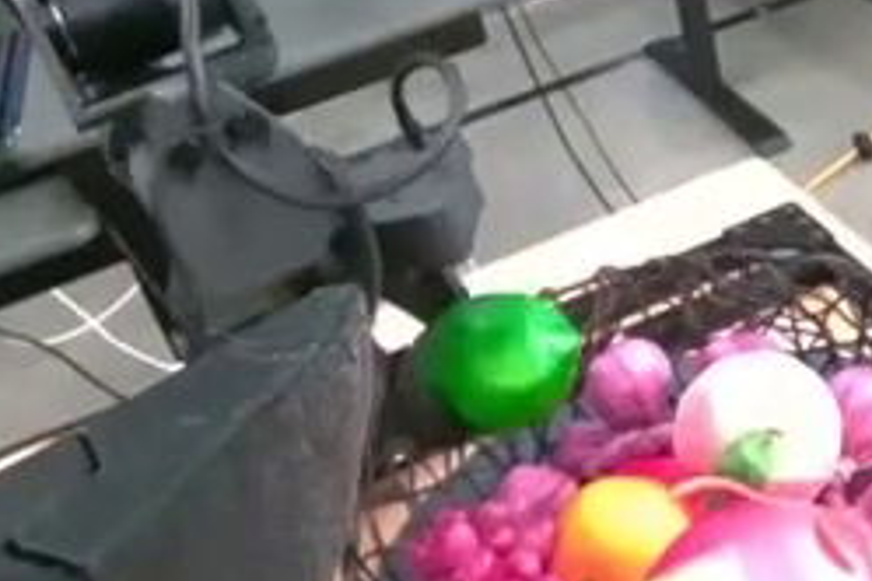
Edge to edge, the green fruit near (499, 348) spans 7.0 cm.
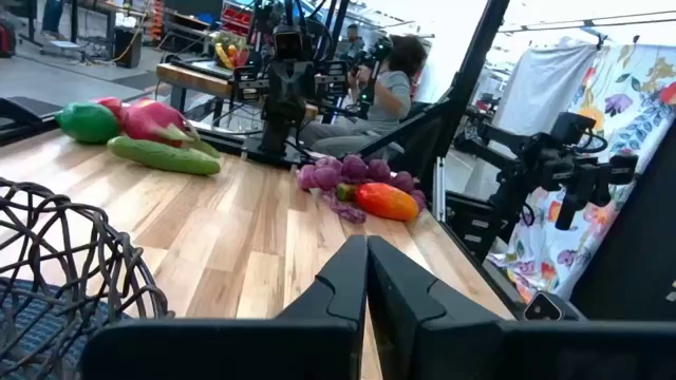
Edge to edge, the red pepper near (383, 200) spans 5.8 cm.
